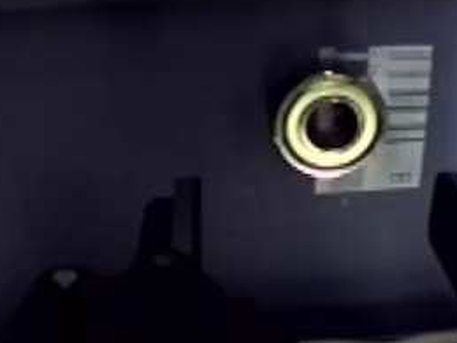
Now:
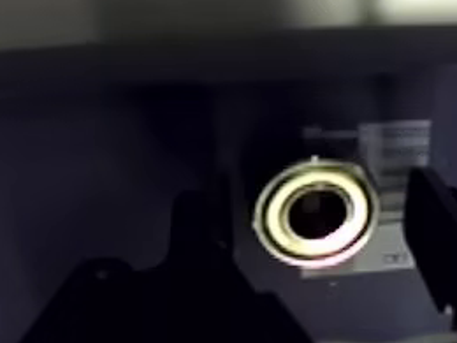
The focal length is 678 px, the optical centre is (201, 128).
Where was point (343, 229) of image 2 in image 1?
[354, 142]
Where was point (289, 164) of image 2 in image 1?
[306, 77]
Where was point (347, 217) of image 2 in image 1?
[358, 130]
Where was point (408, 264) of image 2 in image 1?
[412, 184]
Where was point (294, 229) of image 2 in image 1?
[310, 140]
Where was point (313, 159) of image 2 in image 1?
[328, 73]
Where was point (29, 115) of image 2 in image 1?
[73, 33]
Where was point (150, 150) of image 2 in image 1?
[181, 66]
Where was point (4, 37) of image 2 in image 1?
out of view
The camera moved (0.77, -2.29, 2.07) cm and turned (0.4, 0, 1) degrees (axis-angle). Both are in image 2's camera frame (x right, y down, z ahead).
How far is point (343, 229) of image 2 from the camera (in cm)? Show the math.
Match in image 1: (354, 142)
Lens distortion: small
With the camera's turn undone = (354, 142) rotated by (-0.4, 0, -1) degrees = (354, 144)
Shift in y = 144 - 229 = -85 px
Pixels from centre = 144 - 128 = 16 px
Depth = (focal length × move down - pixels from centre × move ahead) / shift = (678 × (-2.29) - 16 × 2.07) / (-85) = (-1552.62 - 33.12) / (-85) = -1585.74 / (-85) = 18.7 cm
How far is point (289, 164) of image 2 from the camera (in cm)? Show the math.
Match in image 1: (306, 77)
Lens distortion: small
With the camera's turn undone = (306, 77) rotated by (-0.4, 0, -1) degrees = (305, 80)
Shift in y = 80 - 164 = -84 px
Pixels from centre = 80 - 128 = -48 px
Depth = (focal length × move down - pixels from centre × move ahead) / shift = (678 × (-2.29) - (-48) × 2.07) / (-84) = (-1552.62 - (-99.36)) / (-84) = -1453.26 / (-84) = 17.3 cm
